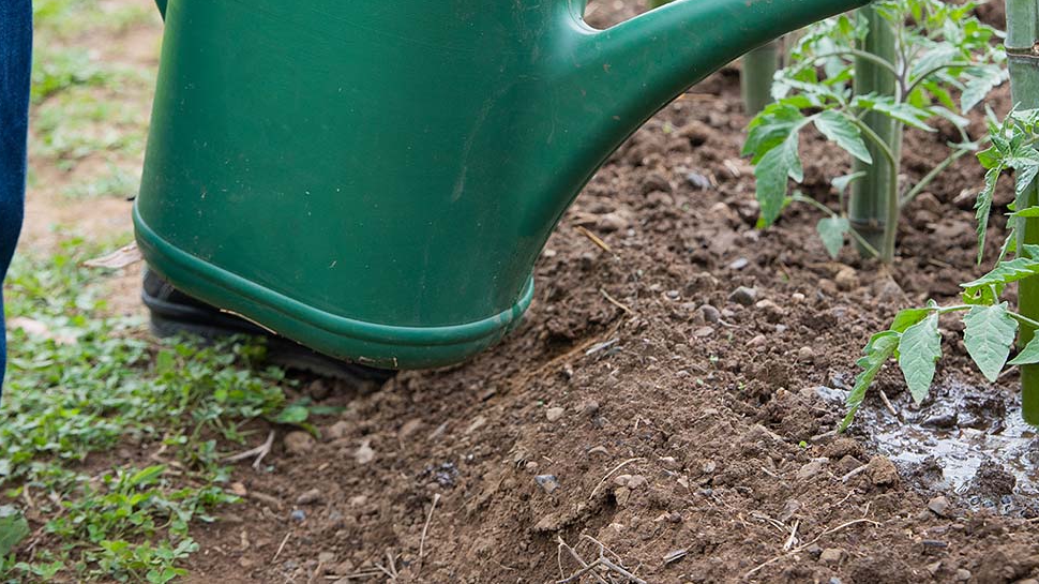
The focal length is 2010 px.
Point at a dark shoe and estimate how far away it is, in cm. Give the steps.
Position in the image: (226, 326)
Edges: (142, 296), (386, 380)
Apparent size = sqrt((386 - 142)^2 + (380 - 296)^2) = 258 px
Physical size ≈ 16.9 cm
Depth = focal length * physical size / apparent size = 2010 * 16.9 / 258 = 131.7 cm
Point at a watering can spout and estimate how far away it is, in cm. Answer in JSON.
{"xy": [728, 26], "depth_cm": 97.8}
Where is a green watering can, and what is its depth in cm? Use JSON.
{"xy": [403, 41], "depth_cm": 96.3}
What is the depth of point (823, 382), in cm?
111.2
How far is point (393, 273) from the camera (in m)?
0.99
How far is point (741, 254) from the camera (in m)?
1.28
